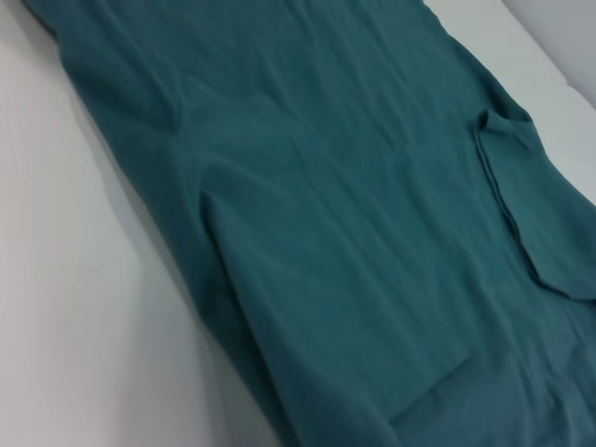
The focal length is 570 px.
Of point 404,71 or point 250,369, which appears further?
point 404,71

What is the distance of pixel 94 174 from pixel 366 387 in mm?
147

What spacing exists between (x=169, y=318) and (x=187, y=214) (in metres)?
0.047

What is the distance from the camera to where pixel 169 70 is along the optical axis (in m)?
0.301

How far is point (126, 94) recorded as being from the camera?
27.2 cm

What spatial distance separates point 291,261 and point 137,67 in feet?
0.398

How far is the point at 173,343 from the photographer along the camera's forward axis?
0.216 meters

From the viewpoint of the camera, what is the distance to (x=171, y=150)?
0.260m

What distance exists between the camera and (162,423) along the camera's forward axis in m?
0.195

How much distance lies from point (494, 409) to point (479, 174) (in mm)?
222

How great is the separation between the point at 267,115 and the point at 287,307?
140 millimetres

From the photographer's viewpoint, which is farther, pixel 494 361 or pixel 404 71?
pixel 404 71

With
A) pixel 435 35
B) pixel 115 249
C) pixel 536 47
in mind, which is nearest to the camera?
pixel 115 249

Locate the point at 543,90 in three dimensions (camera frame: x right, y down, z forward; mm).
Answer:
(329, -179, 750)

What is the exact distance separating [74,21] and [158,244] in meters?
0.129

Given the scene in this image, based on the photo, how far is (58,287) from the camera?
0.203 meters

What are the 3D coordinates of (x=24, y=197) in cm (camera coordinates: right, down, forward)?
(-10.2, -1.1, 21.8)

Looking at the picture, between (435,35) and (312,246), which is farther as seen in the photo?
(435,35)

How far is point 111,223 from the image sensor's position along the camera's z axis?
0.233 metres

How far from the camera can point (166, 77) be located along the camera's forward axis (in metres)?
0.293

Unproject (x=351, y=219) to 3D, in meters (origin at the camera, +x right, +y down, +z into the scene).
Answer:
(0.034, -0.005, 0.321)

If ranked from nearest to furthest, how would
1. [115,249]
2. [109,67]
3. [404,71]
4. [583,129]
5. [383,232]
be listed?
[115,249], [109,67], [383,232], [404,71], [583,129]

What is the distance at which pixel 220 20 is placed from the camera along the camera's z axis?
0.376 metres
